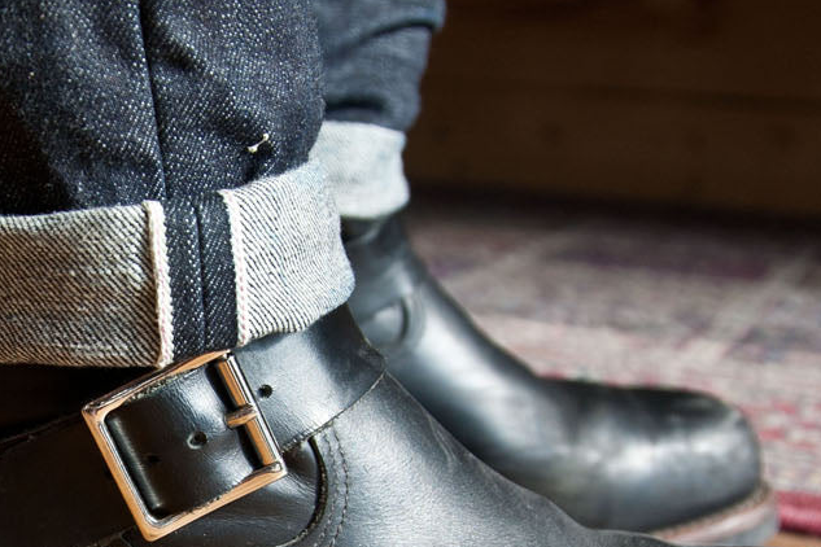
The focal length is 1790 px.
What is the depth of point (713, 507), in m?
0.730
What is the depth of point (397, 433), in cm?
49.3
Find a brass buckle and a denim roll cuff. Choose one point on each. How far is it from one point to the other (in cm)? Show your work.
Brass buckle: at (234, 420), depth ≈ 46.8 cm
Denim roll cuff: at (68, 279), depth ≈ 45.5 cm
Gap across the image ≈ 5.5 cm
Depth gap = 46.8 − 45.5 = 1.3 cm
Distance = √(gap across the image² + depth gap²) = √(5.5² + 1.3²) = 5.7 cm
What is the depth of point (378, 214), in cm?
69.3
